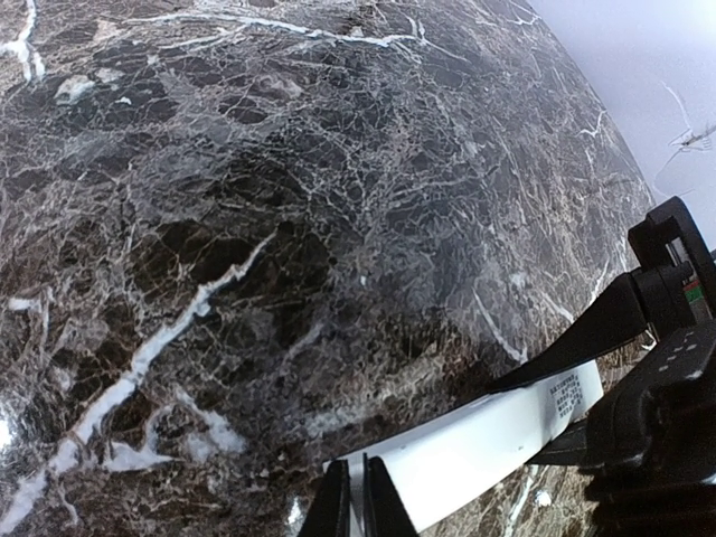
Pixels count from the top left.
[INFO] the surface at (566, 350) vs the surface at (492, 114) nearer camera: The surface at (566, 350).
